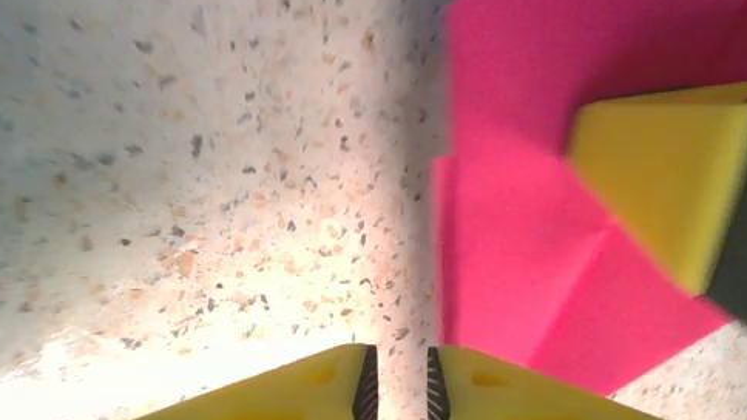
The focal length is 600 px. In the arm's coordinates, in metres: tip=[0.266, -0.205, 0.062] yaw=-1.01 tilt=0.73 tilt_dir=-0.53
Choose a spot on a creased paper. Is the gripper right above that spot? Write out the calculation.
Creased paper: pixel (596, 14)
Where the gripper would land: (256, 275)
Gap right in the picture: about 0.063 m
Gap up in the picture: about 0.056 m
Picture right, in the arm's axes = (cos(yaw), sin(yaw)) = (cos(-1.01), sin(-1.01)) = (0.532, -0.847)
Picture up, in the arm's axes = (-sin(yaw), cos(yaw)) = (0.847, 0.532)
Move = gap right * picture right + gap up * picture up = 0.063 * (0.532, -0.847) + 0.056 * (0.847, 0.532) = (0.081, -0.024) m
Goal = tip + move = (0.266, -0.205) + (0.081, -0.024) = (0.347, -0.229) m
Distance to move = sqrt(0.081^2 + (-0.024)^2) = 0.084 m
Lined up (within 0.02 m)? 0.084 >= 0.02, so no
